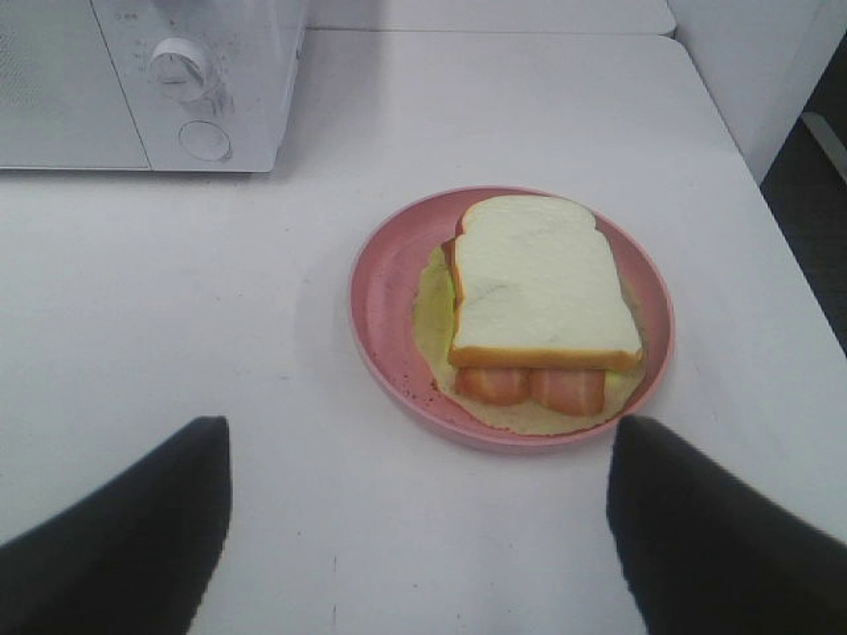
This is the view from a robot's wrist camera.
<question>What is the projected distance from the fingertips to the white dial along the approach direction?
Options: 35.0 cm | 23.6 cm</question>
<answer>35.0 cm</answer>
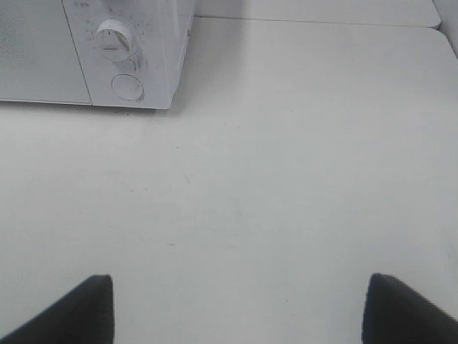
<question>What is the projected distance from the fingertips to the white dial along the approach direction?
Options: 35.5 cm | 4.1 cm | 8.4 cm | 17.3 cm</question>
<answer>35.5 cm</answer>
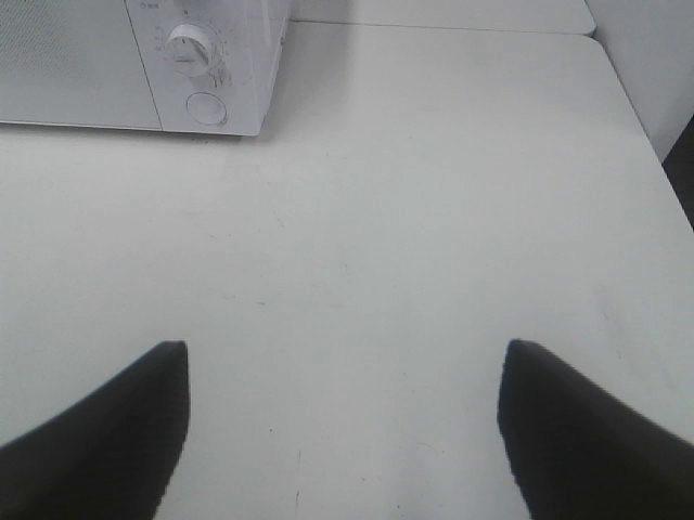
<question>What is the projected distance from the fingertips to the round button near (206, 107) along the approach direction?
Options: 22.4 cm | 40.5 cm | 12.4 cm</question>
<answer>40.5 cm</answer>
